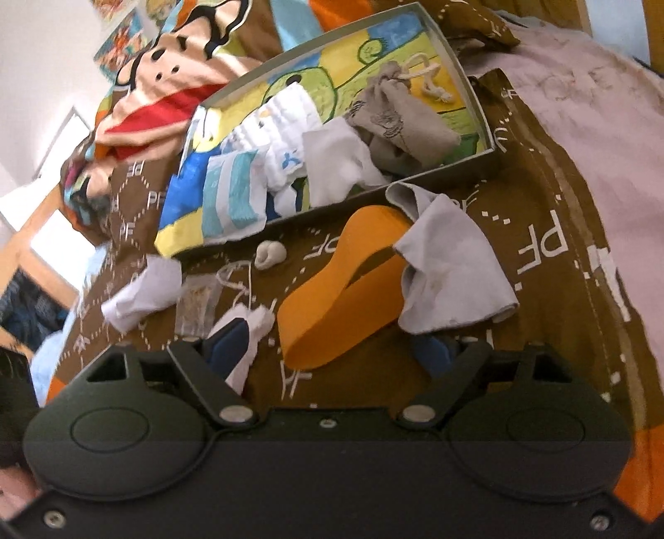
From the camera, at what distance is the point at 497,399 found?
0.183 feet

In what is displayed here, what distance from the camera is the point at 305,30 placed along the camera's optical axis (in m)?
0.395

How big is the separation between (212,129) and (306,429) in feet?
1.627

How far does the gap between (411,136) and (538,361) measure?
180mm

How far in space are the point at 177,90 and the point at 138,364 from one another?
0.546 metres

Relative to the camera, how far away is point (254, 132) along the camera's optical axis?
33.6 cm

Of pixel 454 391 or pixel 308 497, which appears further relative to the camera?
pixel 454 391

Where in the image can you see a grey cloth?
(448, 270)

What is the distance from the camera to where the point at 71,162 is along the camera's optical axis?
51.3cm

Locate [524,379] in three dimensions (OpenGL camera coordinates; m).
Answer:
(0.050, -0.031, -0.063)

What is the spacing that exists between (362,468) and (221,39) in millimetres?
589

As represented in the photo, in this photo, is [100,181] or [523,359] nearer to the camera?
[523,359]

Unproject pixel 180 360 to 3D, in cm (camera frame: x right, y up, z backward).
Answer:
(-4.1, -2.9, -7.7)

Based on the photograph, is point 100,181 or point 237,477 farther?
point 100,181

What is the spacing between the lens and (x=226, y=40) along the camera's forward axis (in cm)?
41.9

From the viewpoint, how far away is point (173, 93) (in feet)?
1.486

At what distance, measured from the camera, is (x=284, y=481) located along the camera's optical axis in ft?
0.131

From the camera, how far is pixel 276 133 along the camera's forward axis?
32.3 cm
